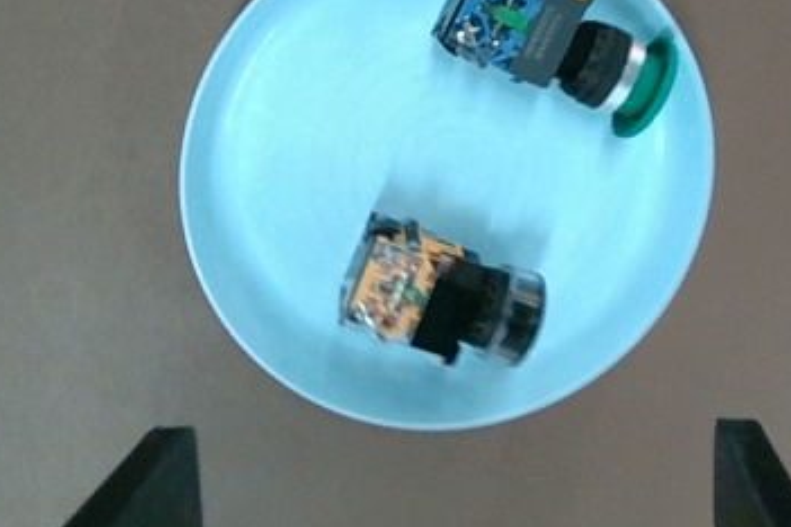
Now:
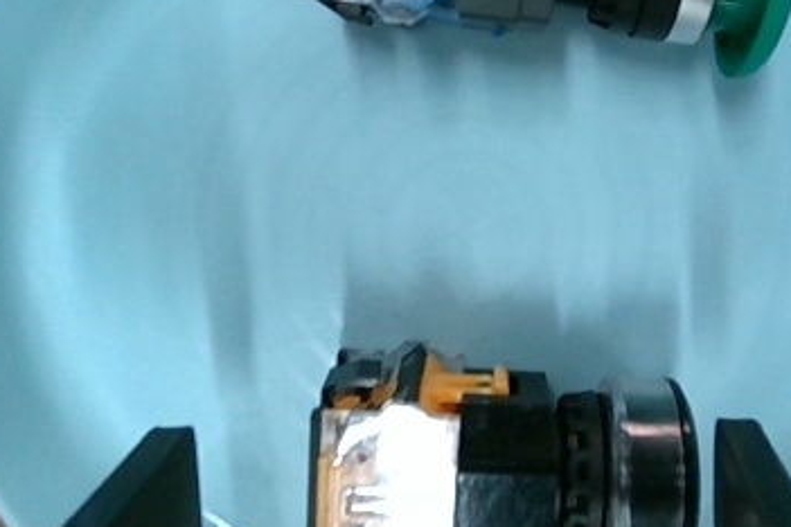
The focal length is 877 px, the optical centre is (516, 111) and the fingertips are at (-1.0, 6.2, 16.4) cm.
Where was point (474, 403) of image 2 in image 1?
[445, 256]
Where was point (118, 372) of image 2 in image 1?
[251, 184]
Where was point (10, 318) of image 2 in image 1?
[211, 141]
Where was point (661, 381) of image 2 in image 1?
[535, 274]
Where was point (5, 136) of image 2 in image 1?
[247, 43]
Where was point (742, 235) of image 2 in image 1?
[594, 213]
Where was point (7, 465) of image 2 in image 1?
[195, 225]
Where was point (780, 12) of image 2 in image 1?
[652, 114]
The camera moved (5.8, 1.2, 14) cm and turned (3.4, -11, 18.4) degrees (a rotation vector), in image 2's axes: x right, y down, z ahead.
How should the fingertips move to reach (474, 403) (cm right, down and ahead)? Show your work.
In image 1: (445, 256)
Lens distortion: small
Corrected for the turn = (445, 256) rotated by (-3.4, 11, -18.4) degrees = (670, 299)
Shift in x = 670 − 474 = 196 px
Pixels from centre = 670 − 516 = 154 px
Depth = (focal length × move right − pixels from centre × move ahead) ÷ shift = (877 × 5.8 − 154 × 14) ÷ 196 = (5086.6 − 2156) ÷ 196 = 2930.6 ÷ 196 = 15.0 cm
Right of the camera = (x − centre x) × depth ÷ focal length = (474 − 516) × 15.0 ÷ 877 = -0.7 cm
Down from the camera = (y − centre y) × depth ÷ focal length = (403 − 111) × 15.0 ÷ 877 = 5.0 cm
From the fingertips = (right, down, depth) − fingertips = (-0.7, 5.0, 15.0) − (-1.0, 6.2, 16.4) = (0.3, -1.2, -1.4) cm
Between the fingers? maybe
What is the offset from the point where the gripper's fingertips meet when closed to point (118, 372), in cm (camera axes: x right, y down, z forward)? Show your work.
In image 1: (251, 184)
Lens distortion: small
Corrected for the turn = (251, 184) rotated by (-3.4, 11, -18.4) degrees = (466, 284)
Shift in x = 466 − 118 = 348 px
Pixels from centre = 466 − 516 = -50 px
Depth = (focal length × move right − pixels from centre × move ahead) ÷ shift = (877 × 5.8 − (-50) × 14) ÷ 348 = (5086.6 − (-700)) ÷ 348 = 5786.6 ÷ 348 = 16.6 cm
Right of the camera = (x − centre x) × depth ÷ focal length = (118 − 516) × 16.6 ÷ 877 = -7.5 cm
Down from the camera = (y − centre y) × depth ÷ focal length = (372 − 111) × 16.6 ÷ 877 = 4.9 cm
From the fingertips = (right, down, depth) − fingertips = (-7.5, 4.9, 16.6) − (-1.0, 6.2, 16.4) = (-6.5, -1.3, 0.2) cm
Between the fingers? no
